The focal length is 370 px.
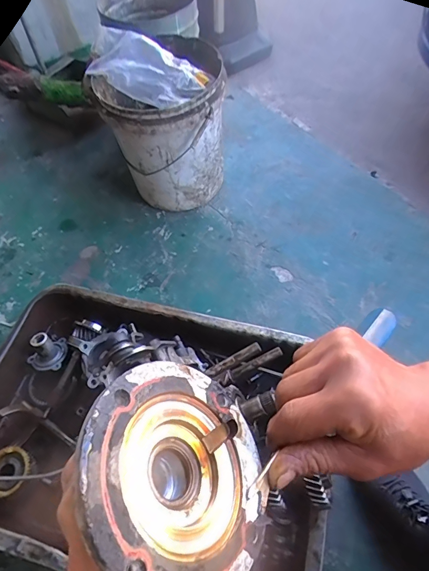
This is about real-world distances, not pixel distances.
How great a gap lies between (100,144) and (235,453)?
3.639 feet

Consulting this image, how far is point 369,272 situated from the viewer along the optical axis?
0.881m

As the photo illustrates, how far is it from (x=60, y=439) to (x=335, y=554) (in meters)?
0.519

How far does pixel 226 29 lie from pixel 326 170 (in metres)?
0.753

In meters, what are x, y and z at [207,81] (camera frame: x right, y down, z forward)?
(-0.015, -0.424, 0.775)

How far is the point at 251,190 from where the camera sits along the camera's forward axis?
103.0 cm

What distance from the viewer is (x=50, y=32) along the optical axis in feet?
4.112

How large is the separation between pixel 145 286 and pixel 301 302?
36.6cm

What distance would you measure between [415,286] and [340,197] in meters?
0.305

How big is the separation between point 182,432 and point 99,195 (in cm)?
96.2

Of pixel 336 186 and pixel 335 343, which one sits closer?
pixel 335 343

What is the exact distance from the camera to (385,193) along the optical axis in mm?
1003

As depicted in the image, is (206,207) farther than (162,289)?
Yes

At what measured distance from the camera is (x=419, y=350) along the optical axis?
77.9 cm

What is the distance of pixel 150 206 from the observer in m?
1.011

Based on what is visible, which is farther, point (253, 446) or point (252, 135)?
point (252, 135)

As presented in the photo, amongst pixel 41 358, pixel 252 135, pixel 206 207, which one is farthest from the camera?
pixel 252 135

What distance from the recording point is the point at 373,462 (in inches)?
8.53

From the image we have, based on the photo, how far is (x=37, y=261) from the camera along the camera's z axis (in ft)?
3.067

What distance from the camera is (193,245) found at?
0.941 meters

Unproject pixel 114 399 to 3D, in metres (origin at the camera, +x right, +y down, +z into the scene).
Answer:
(-0.049, 0.056, 0.184)

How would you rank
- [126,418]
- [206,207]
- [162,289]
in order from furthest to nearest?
[206,207] → [162,289] → [126,418]

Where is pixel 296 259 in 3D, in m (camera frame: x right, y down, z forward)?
(0.198, -0.063, 0.901)
